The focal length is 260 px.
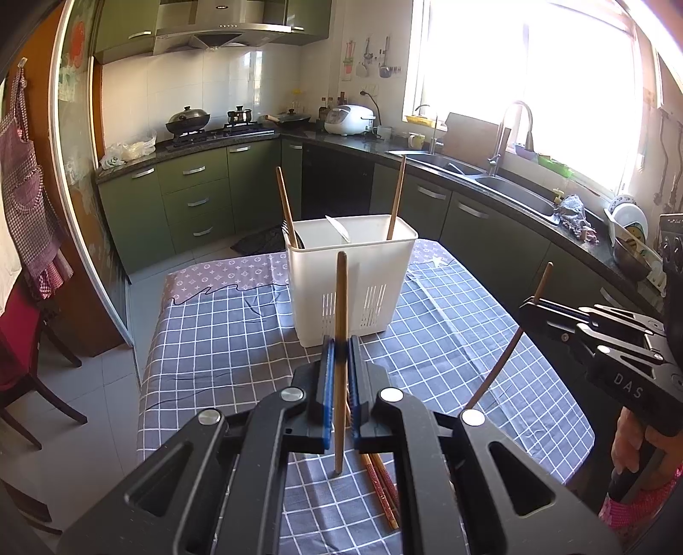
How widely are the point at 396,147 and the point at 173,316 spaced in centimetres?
133.9

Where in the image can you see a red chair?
(17, 342)

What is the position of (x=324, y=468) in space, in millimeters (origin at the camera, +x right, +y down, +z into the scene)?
(-16, 195, 221)

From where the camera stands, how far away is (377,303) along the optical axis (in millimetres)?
331

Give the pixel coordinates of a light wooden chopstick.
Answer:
(340,299)

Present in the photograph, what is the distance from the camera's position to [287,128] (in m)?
1.702

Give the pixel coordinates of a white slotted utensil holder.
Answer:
[353, 278]

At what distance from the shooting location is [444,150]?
4.142 ft

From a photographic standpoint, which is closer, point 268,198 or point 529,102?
point 529,102

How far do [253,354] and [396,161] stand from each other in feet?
3.165

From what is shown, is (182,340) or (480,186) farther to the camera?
(480,186)

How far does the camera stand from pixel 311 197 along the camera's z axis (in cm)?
161.2

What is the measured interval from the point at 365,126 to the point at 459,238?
3.552 ft

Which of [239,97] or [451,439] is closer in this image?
[451,439]

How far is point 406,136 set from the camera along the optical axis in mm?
1482

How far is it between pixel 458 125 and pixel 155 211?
6.214 ft

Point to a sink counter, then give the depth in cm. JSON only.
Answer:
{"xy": [504, 188], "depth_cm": 100.1}

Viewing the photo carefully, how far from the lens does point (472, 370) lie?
325 mm

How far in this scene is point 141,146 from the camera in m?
1.185

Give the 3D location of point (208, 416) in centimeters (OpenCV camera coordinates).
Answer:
(-4.0, 4.2, 6.5)

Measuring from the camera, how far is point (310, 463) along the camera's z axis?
0.224 m
